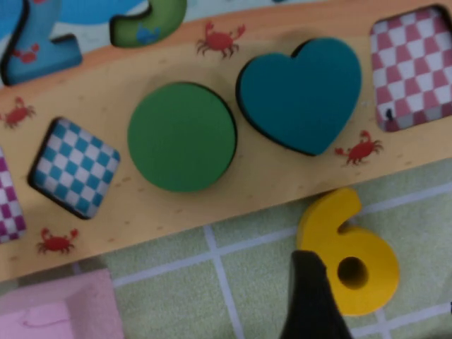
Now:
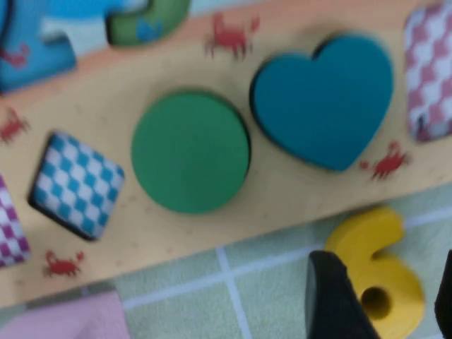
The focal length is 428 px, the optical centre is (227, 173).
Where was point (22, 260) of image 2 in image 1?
[17, 237]
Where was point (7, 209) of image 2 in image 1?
[7, 190]
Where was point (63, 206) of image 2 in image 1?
[60, 188]
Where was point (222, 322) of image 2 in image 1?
[206, 300]
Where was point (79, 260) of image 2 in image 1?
[73, 236]
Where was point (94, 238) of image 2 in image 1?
[88, 217]
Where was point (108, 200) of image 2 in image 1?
[103, 182]
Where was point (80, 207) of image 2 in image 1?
[76, 189]
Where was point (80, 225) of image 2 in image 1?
[75, 205]
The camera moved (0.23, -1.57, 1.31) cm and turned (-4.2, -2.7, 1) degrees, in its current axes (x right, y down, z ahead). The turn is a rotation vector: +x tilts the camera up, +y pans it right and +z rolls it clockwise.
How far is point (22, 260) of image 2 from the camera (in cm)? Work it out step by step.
Match in image 1: (17, 237)
Lens distortion: small
Without the rotation = (17, 237) rotated by (4.2, 2.7, -1) degrees = (44, 208)
Shift in y = 208 − 260 = -52 px
Pixels from centre = 208 − 173 = 35 px
Depth = (focal length × move down − pixels from centre × move ahead) ÷ shift = (428 × (-1.57) − 35 × 1.31) ÷ (-52) = (-671.96 − 45.85) ÷ (-52) = -717.81 ÷ (-52) = 13.8 cm
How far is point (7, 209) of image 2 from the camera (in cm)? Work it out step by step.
Match in image 1: (7, 190)
Lens distortion: small
Without the rotation = (7, 190) rotated by (4.2, 2.7, -1) degrees = (32, 162)
Shift in y = 162 − 209 = -47 px
Pixels from centre = 162 − 173 = -11 px
Depth = (focal length × move down − pixels from centre × move ahead) ÷ shift = (428 × (-1.57) − (-11) × 1.31) ÷ (-47) = (-671.96 − (-14.41)) ÷ (-47) = -657.55 ÷ (-47) = 14.0 cm
